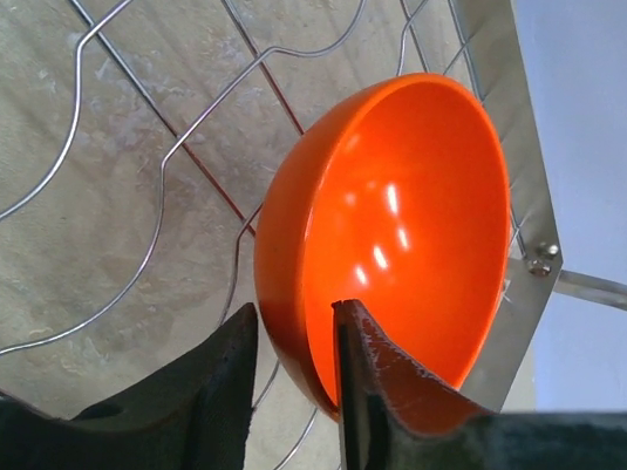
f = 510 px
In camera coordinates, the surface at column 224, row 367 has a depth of 9.3 centimeters.
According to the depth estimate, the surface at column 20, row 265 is 17.1 centimeters from the camera.
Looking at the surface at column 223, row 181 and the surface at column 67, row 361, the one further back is the surface at column 223, row 181.
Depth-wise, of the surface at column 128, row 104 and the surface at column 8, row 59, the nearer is the surface at column 8, row 59.
